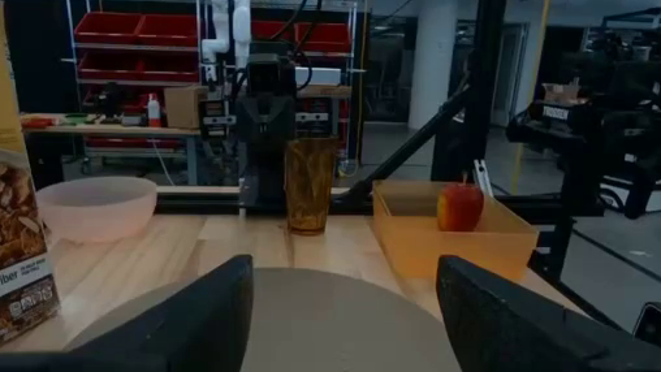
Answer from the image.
What is the distance between the point at 113,42 and the point at 99,250, measured point to point (meters)?
Answer: 3.84
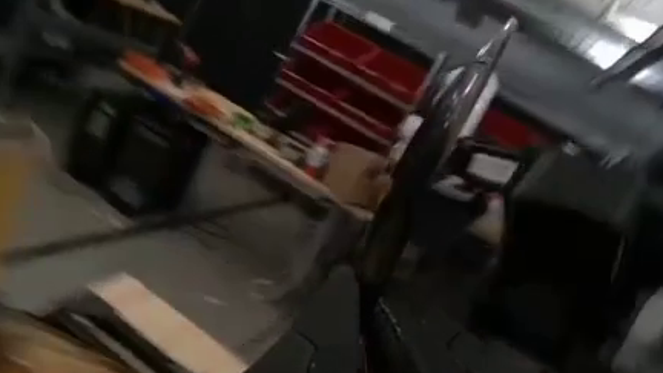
What is the distance between the point at 241,289 and the point at 593,14, measured point to point (meters)?
Answer: 3.61
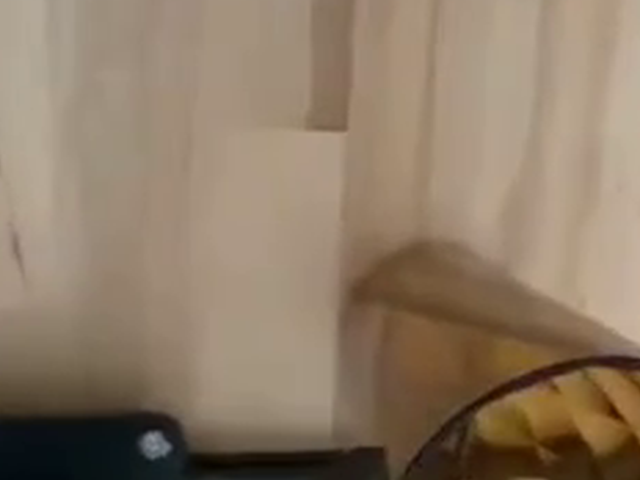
What is the distance between the point at 360,15 and the point at 257,371, measured point to point (meters)?
Answer: 0.13
